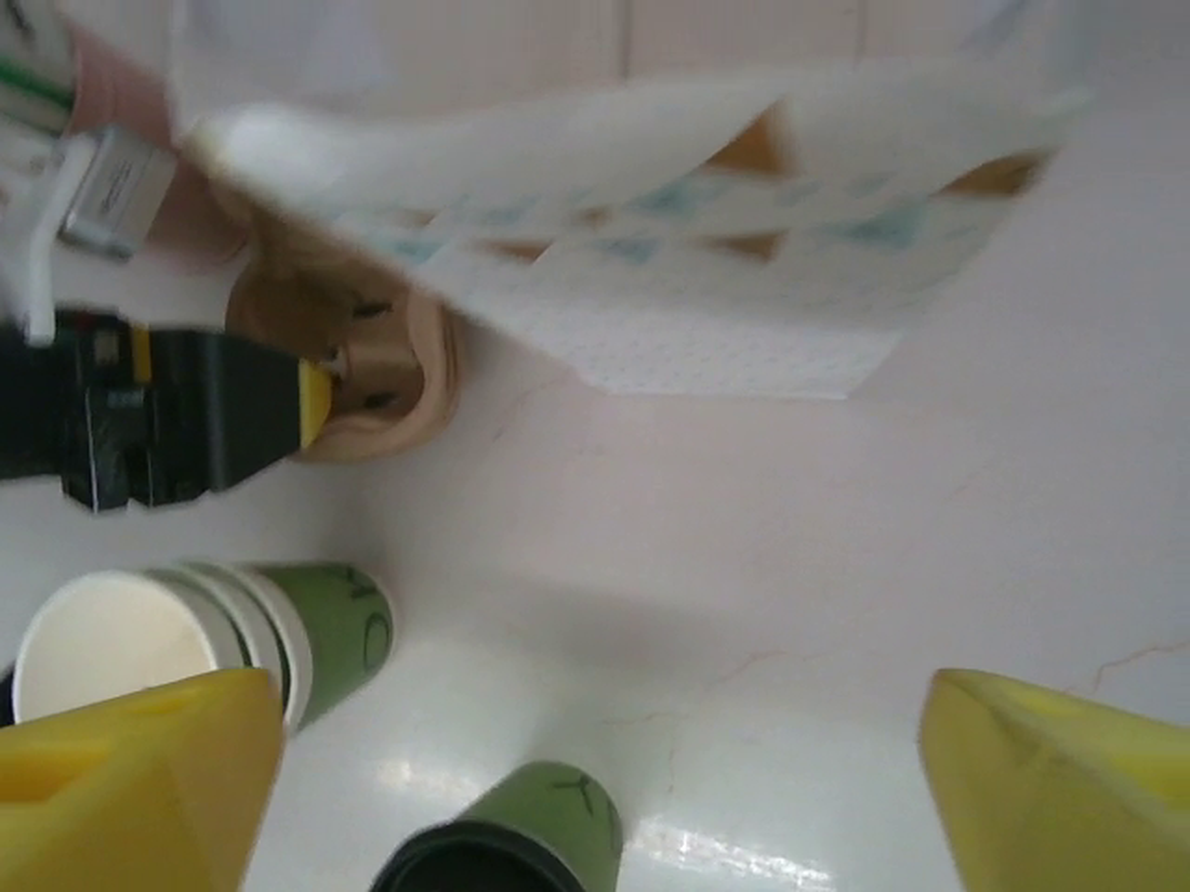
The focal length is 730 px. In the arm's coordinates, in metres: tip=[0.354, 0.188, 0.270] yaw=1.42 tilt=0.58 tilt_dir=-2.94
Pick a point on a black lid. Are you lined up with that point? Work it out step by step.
Black lid: pixel (469, 855)
Spot straight below the gripper: (718, 556)
Gap right in the picture ≈ -0.076 m
Gap up in the picture ≈ -0.094 m
Picture right, in the arm's axes = (cos(yaw), sin(yaw)) = (cos(1.42), sin(1.42)) = (0.150, 0.989)
Picture up, in the arm's axes = (-sin(yaw), cos(yaw)) = (-0.989, 0.150)
Move = gap right × picture right + gap up × picture up = -0.076 × (0.150, 0.989) + (-0.094) × (-0.989, 0.150) = (0.082, -0.089) m
New position = tip + move = (0.354, 0.188) + (0.082, -0.089) = (0.436, 0.099) m
Distance to move = √(0.082² + (-0.089)²) = 0.121 m
Lined up (within 0.02 m)? 0.121 ≥ 0.02, so no
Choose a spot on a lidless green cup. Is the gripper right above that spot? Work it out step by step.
Lidless green cup: pixel (344, 612)
Spot straight below the gripper: (718, 556)
Gap right in the picture ≈ -0.158 m
Gap up in the picture ≈ -0.025 m
Picture right, in the arm's axes = (cos(yaw), sin(yaw)) = (cos(1.42), sin(1.42)) = (0.150, 0.989)
Picture up, in the arm's axes = (-sin(yaw), cos(yaw)) = (-0.989, 0.150)
Move = gap right × picture right + gap up × picture up = -0.158 × (0.150, 0.989) + (-0.025) × (-0.989, 0.150) = (0.001, -0.160) m
New position = tip + move = (0.354, 0.188) + (0.001, -0.160) = (0.355, 0.028) m
Distance to move = √(0.001² + (-0.160)²) = 0.160 m
Lined up (within 0.02 m)? 0.160 ≥ 0.02, so no
